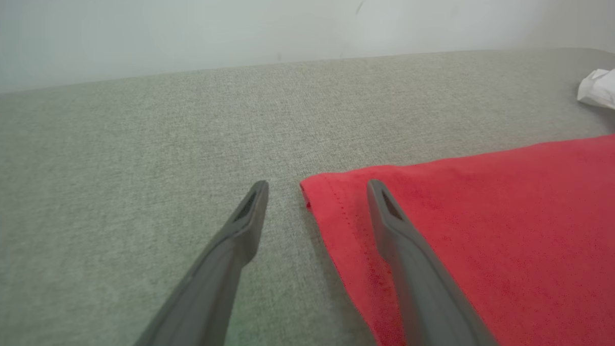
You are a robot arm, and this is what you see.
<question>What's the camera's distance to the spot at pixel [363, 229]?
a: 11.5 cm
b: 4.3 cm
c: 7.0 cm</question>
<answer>a: 11.5 cm</answer>
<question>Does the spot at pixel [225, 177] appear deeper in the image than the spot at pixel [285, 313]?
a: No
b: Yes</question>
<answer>b: Yes</answer>
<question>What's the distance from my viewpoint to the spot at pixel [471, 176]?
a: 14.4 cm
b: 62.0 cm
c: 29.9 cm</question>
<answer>a: 14.4 cm</answer>
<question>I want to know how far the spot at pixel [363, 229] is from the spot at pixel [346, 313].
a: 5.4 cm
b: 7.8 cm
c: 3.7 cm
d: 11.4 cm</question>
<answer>c: 3.7 cm</answer>
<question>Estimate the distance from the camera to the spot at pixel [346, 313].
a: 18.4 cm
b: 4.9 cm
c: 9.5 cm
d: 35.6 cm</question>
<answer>c: 9.5 cm</answer>
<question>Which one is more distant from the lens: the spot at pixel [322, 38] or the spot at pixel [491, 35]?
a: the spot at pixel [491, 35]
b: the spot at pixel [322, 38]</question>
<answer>a: the spot at pixel [491, 35]</answer>
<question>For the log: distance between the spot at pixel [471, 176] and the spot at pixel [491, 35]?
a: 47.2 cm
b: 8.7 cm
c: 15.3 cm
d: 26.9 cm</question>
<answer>a: 47.2 cm</answer>
